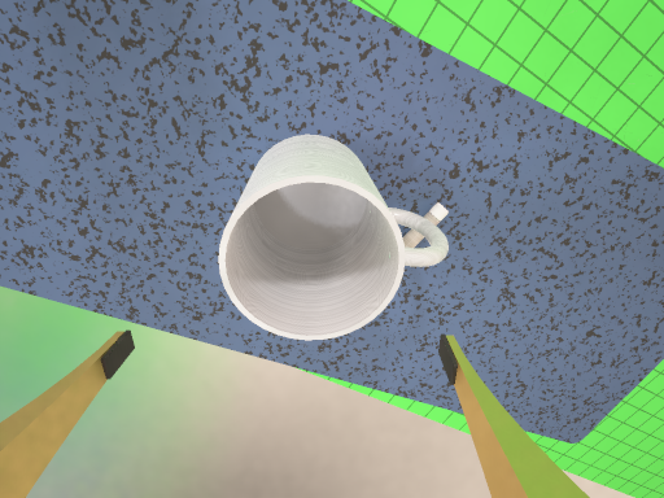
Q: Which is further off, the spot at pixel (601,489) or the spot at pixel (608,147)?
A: the spot at pixel (601,489)
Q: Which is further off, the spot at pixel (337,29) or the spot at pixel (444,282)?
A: the spot at pixel (444,282)
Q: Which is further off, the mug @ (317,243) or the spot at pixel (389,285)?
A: the mug @ (317,243)
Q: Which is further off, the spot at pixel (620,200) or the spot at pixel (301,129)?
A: the spot at pixel (620,200)
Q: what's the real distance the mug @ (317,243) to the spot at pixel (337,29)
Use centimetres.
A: 14.1 centimeters
